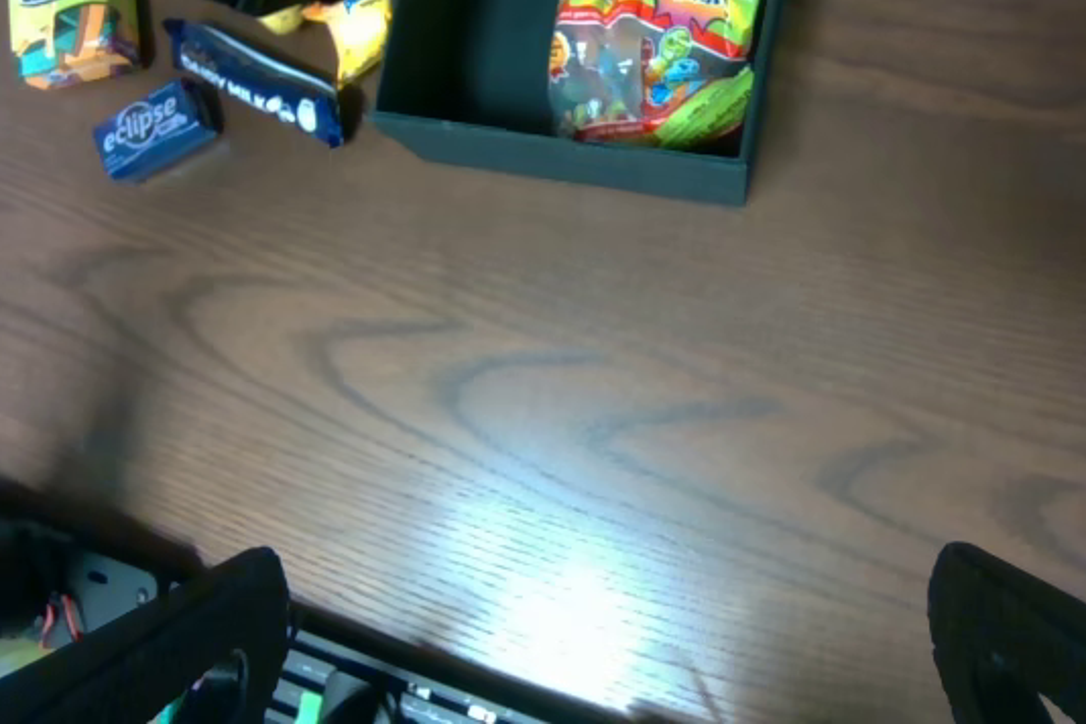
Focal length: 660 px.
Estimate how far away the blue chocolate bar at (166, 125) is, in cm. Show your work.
Actual span ≈ 8.1 cm
Opposite edges: (103, 160), (206, 104)
Apparent span = √((206 − 103)² + (160 − 104)²) = 117 px
Distance from the camera = focal length × actual span ÷ apparent span = 660 × 8.1 ÷ 117 = 45.7 cm
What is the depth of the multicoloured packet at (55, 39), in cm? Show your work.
Actual span ≈ 8.3 cm
Opposite edges: (11, 41), (137, 36)
Apparent span = √((137 − 11)² + (41 − 36)²) = 126 px
Distance from the camera = focal length × actual span ÷ apparent span = 660 × 8.3 ÷ 126 = 43.5 cm
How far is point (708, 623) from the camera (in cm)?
37.8
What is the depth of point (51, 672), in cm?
6.0
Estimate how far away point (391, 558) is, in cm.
41.5
